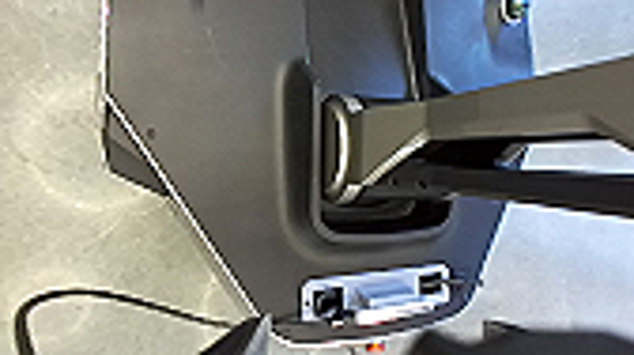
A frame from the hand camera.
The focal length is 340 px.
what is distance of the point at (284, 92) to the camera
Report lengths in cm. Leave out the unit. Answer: 41.1
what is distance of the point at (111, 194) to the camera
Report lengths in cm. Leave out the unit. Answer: 64.5
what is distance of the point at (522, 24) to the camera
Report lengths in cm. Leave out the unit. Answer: 58.1
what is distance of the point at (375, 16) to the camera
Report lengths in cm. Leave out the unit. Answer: 52.4
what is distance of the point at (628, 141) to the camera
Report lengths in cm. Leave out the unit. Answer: 17.3
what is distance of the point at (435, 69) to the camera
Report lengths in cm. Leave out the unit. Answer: 51.7
